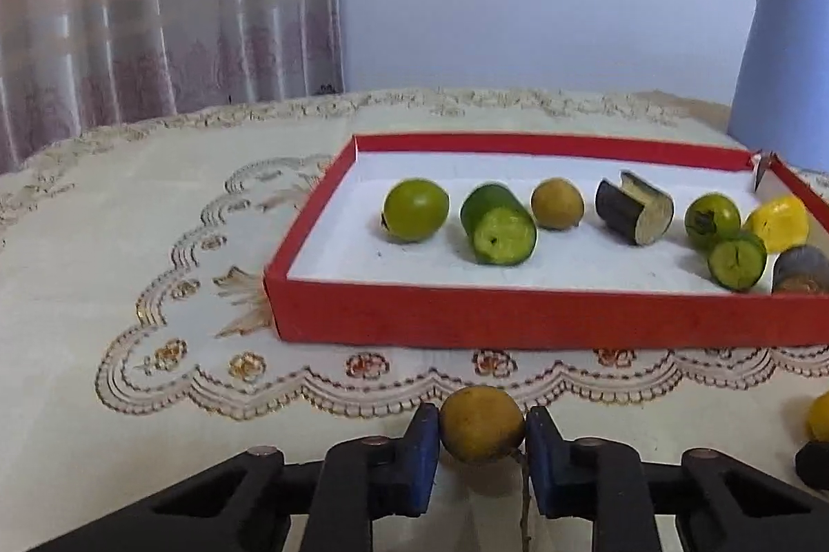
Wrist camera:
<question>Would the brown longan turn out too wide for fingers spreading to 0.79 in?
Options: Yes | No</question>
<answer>Yes</answer>
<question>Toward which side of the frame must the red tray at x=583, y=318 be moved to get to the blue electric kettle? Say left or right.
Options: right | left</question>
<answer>right</answer>
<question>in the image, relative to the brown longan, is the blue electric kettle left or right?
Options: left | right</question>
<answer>right</answer>
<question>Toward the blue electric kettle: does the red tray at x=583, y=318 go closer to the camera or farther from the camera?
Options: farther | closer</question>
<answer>farther</answer>
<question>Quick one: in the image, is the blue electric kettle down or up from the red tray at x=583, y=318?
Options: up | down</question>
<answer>up</answer>
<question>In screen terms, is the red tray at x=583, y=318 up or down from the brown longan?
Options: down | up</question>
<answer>down</answer>
